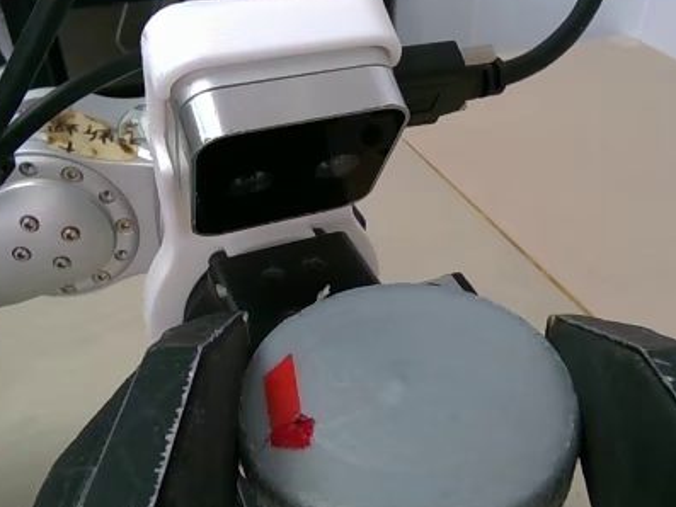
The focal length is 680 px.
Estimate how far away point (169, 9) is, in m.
0.13
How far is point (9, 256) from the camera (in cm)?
22.6
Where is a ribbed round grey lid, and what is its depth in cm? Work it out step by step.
Pixel: (406, 434)
Endpoints: (242, 422), (575, 441)
Apparent span = √((575 − 242)² + (441 − 422)²) = 334 px
Physical span ≈ 4.2 cm
Depth = focal length × physical span / apparent span = 680 × 4.2 / 334 = 8.6 cm
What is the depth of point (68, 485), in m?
0.06
